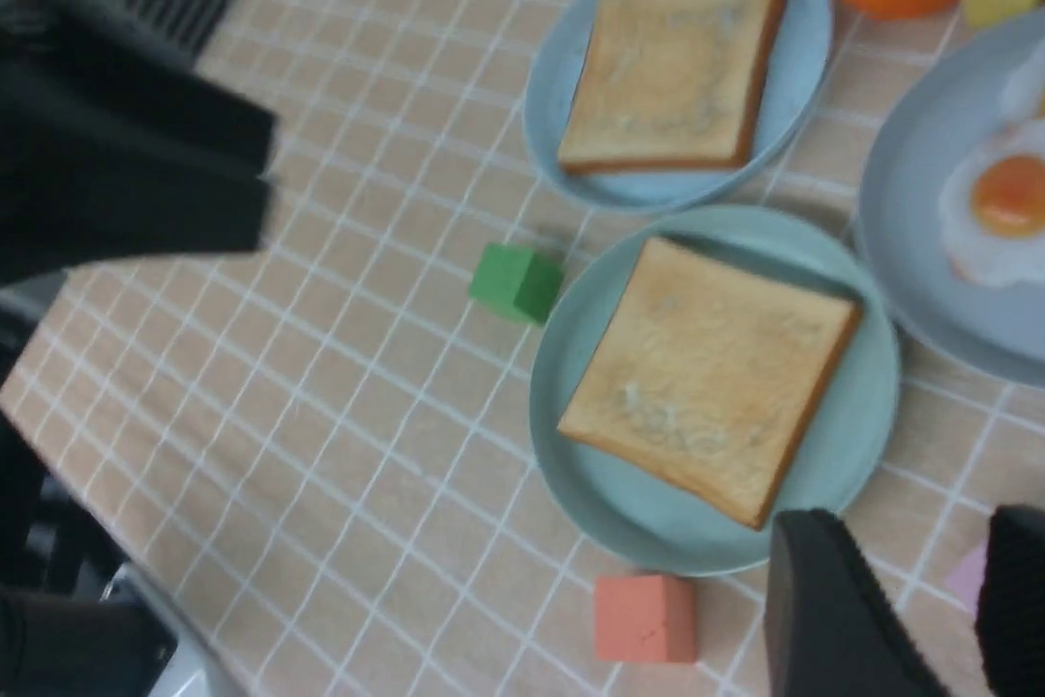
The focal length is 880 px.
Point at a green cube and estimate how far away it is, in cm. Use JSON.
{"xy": [516, 284], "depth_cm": 48.2}
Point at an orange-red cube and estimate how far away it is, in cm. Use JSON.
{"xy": [644, 603], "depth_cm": 38.5}
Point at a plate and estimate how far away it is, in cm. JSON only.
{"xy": [641, 516], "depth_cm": 43.5}
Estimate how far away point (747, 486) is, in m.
0.397
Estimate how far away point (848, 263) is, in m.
0.410
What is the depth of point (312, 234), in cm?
63.5
